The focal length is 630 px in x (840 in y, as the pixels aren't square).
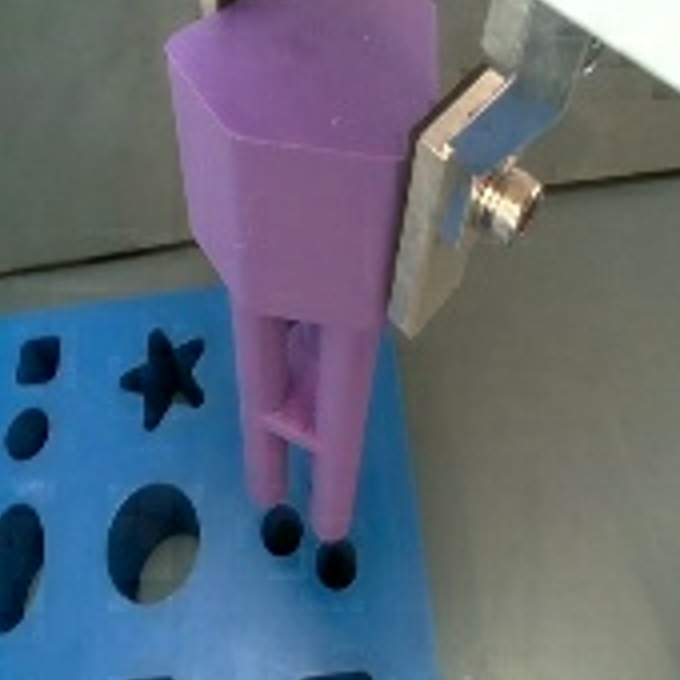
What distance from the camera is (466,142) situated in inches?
4.61

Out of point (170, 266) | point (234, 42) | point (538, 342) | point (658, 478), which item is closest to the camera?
point (234, 42)

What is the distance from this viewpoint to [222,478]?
29.1cm

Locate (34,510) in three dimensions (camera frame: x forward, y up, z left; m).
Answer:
(0.287, -0.061, 0.146)

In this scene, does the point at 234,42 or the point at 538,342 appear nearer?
the point at 234,42

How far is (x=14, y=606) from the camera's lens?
0.299 m

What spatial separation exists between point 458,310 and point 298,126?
279mm

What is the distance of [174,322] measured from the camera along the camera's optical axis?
0.329 meters

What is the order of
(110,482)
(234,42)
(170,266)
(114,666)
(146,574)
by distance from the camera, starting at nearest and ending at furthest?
(234,42)
(114,666)
(110,482)
(146,574)
(170,266)

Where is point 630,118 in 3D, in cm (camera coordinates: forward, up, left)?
(41.6, 10.7, -18.6)

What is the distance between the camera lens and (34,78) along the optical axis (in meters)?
0.382

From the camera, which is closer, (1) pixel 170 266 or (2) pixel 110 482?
(2) pixel 110 482

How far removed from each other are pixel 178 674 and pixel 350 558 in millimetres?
84

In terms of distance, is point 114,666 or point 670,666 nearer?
point 114,666

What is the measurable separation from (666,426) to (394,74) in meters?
0.286

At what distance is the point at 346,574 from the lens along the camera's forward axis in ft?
0.991

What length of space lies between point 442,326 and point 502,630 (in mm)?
135

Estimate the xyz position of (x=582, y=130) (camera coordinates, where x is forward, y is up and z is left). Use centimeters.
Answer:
(41.6, 10.2, -15.6)

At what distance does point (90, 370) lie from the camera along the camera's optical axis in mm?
318

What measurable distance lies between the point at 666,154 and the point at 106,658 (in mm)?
400

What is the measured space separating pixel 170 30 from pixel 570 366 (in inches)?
11.27

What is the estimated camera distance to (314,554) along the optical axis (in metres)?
0.275

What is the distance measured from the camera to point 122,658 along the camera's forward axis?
258mm
